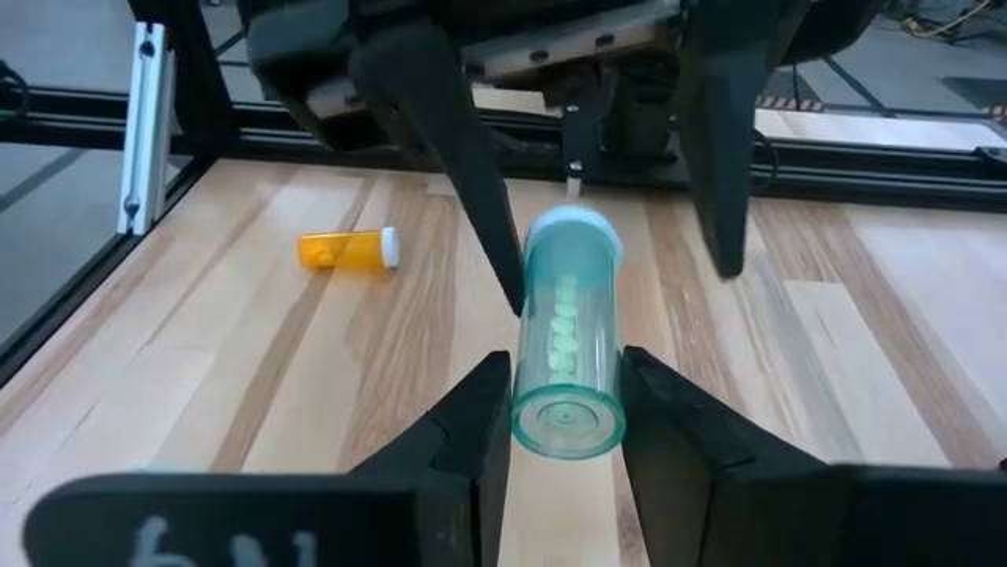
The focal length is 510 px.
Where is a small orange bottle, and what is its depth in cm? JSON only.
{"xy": [354, 251], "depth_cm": 33.6}
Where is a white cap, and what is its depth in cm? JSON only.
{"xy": [389, 237], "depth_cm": 33.3}
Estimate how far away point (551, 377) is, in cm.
9.4
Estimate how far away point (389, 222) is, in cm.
38.3
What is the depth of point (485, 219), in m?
0.13
